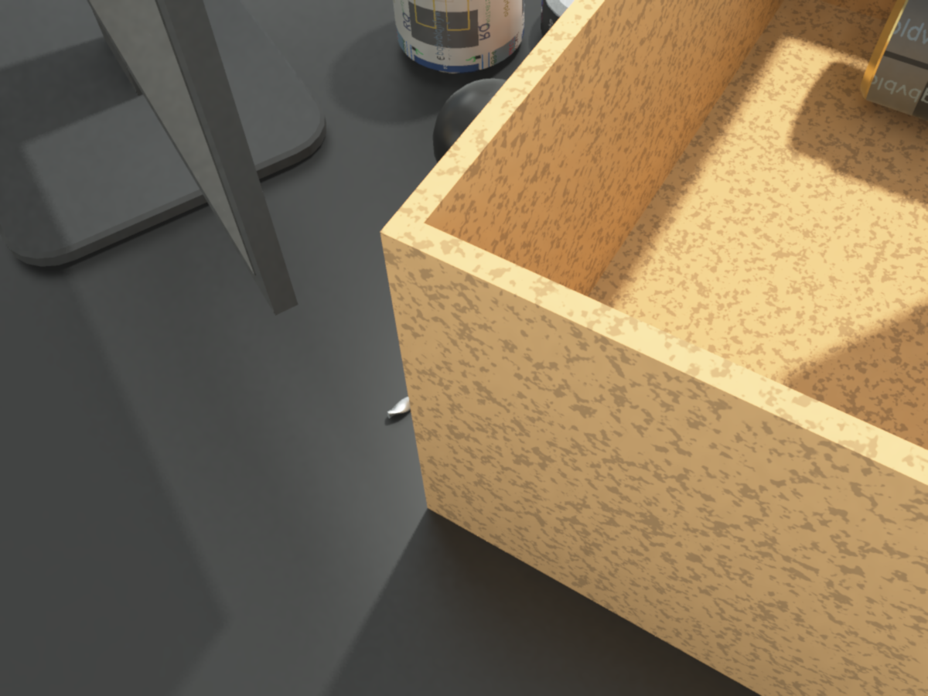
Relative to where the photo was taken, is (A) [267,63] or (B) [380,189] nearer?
(B) [380,189]

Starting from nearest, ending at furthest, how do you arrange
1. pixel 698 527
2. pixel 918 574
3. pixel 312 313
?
pixel 918 574 → pixel 698 527 → pixel 312 313

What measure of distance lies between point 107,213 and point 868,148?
0.38 metres

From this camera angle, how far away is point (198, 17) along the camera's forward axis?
0.21 m

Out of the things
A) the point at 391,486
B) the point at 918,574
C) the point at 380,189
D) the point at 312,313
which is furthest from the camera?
the point at 380,189

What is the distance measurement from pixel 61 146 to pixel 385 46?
7.15 inches

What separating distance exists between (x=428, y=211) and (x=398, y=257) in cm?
1.4

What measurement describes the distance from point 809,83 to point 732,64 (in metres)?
0.04

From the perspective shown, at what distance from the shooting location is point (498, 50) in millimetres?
509

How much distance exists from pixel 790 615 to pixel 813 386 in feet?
0.49

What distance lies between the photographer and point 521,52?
52.9 centimetres

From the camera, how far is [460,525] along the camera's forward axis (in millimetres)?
376

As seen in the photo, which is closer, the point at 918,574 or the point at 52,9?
the point at 918,574

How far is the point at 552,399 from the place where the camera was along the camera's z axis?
256 millimetres

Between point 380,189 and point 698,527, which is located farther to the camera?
point 380,189

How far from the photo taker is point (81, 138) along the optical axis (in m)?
0.49

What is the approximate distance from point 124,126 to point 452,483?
280 millimetres

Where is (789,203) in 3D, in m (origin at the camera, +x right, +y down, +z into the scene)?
(0.156, -0.069, 0.457)

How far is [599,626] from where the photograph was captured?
0.35 meters

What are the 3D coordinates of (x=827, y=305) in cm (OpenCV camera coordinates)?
(16.2, -1.9, 42.4)

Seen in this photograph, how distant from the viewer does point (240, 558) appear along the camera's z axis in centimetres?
37.3

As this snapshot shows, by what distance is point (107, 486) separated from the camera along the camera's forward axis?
0.39 metres

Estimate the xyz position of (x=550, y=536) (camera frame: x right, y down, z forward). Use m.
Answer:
(0.030, 0.066, 0.332)
